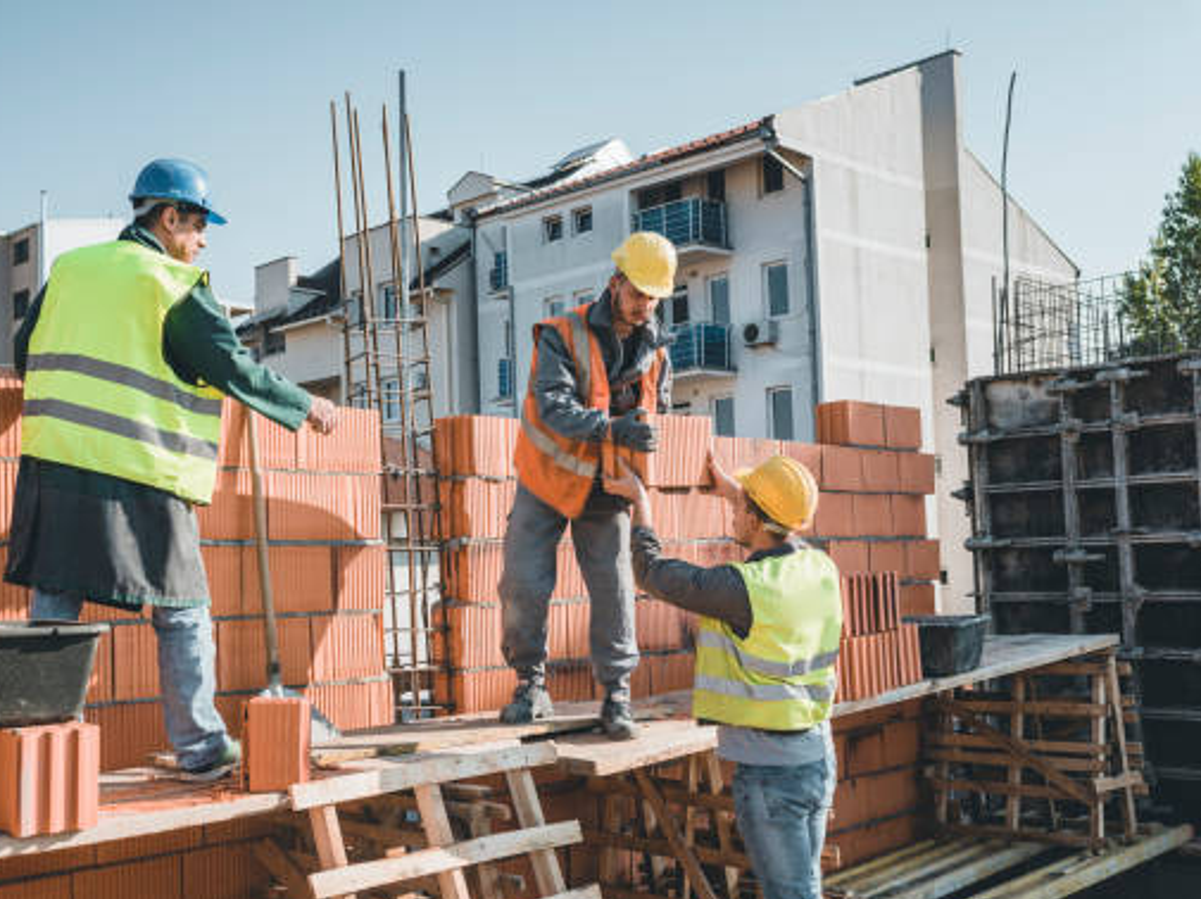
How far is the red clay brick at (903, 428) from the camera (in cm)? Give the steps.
Endpoints: (902, 406), (902, 450)
True size ≈ 31.2 cm
Size in pixels = 450 - 406 = 44 px
Focal length ≈ 1230 px
Distance = focal length * true size / size in pixels = 1230 * 31.2 / 44 = 872.2 cm
